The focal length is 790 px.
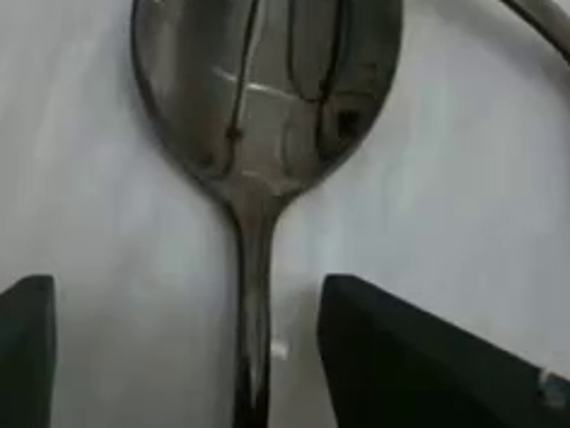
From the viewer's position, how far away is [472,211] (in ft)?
0.390

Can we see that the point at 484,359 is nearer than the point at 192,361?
Yes

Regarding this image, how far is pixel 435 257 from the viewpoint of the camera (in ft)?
0.382

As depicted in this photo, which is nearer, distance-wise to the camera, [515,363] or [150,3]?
[515,363]

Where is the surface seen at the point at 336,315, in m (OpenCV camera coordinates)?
(0.006, 0.013, 0.103)

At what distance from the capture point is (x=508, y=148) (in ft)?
0.400

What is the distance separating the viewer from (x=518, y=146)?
0.122 metres

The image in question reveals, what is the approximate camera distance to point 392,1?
0.372ft

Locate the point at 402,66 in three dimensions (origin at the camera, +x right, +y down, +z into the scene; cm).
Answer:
(1.6, -2.2, 12.0)

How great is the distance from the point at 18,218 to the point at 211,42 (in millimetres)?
36

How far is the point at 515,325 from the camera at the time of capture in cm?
11.8

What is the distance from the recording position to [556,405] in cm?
7.5

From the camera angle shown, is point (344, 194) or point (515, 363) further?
point (344, 194)

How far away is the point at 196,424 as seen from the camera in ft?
0.341

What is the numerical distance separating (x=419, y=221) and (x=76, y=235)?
0.158 feet

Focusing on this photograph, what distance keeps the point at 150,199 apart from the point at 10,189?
1.9 cm

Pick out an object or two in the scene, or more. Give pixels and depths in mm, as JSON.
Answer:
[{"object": "silver spoon", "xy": [264, 1], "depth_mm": 110}]
